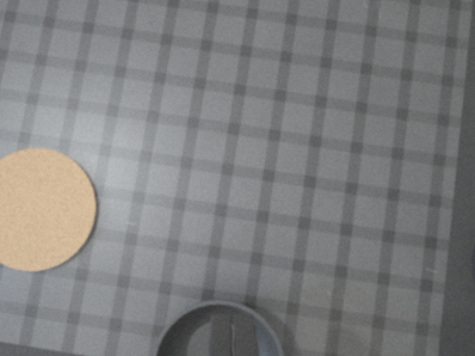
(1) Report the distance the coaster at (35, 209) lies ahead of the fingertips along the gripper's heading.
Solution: around 16.0 cm
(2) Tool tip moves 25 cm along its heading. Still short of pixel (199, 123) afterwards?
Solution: no
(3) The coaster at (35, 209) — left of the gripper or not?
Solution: yes
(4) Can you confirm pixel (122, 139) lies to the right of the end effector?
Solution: no
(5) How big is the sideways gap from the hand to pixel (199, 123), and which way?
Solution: 2.6 cm to the left
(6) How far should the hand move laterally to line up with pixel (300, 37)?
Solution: 6.1 cm to the right
